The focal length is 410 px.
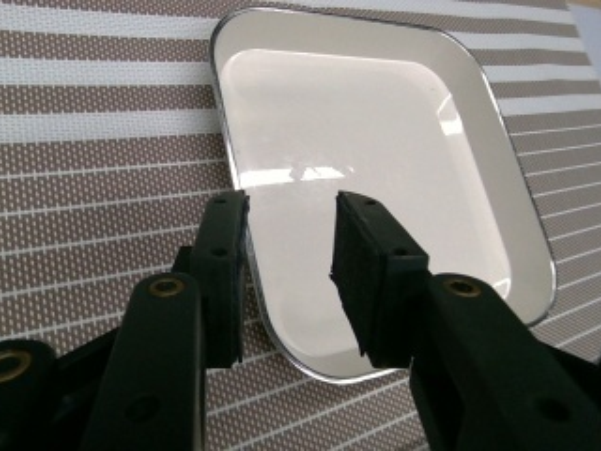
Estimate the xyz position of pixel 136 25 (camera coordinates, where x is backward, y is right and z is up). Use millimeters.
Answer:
(-159, -67, 81)

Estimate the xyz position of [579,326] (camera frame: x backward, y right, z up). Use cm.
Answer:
(-22.1, 14.2, -5.2)

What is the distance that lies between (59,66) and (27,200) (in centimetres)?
5.3

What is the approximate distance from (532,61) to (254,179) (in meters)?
0.221

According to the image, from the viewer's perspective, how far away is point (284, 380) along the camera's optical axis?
0.470 ft

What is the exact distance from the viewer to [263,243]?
0.507ft

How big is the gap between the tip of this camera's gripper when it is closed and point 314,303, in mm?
52

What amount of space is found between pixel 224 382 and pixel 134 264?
5.0 cm

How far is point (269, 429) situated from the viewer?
136mm

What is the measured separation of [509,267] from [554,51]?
17.7 cm

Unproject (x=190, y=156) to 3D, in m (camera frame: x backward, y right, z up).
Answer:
(-0.153, -0.042, 0.026)

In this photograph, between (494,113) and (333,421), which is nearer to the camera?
(333,421)

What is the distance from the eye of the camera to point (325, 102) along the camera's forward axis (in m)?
0.187

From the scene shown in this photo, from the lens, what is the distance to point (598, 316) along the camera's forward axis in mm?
230

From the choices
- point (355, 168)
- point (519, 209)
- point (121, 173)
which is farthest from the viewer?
point (519, 209)

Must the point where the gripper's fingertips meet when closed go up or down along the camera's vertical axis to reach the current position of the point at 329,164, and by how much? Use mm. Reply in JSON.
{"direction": "up", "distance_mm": 28}

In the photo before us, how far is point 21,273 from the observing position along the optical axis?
0.379 ft

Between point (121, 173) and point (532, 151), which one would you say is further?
point (532, 151)

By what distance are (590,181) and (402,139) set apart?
0.143 meters

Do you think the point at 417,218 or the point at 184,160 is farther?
the point at 417,218

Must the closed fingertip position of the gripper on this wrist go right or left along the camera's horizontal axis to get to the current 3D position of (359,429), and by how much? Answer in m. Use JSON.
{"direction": "right", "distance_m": 0.021}

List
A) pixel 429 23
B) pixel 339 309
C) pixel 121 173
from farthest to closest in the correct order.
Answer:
1. pixel 429 23
2. pixel 339 309
3. pixel 121 173

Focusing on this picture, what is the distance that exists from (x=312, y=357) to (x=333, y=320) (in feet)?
0.058

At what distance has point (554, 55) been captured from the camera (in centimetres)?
29.0

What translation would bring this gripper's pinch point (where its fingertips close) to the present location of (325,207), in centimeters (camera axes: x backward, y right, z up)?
(-5.9, 1.0, 0.9)

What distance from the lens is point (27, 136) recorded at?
0.127m

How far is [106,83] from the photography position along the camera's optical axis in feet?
0.481
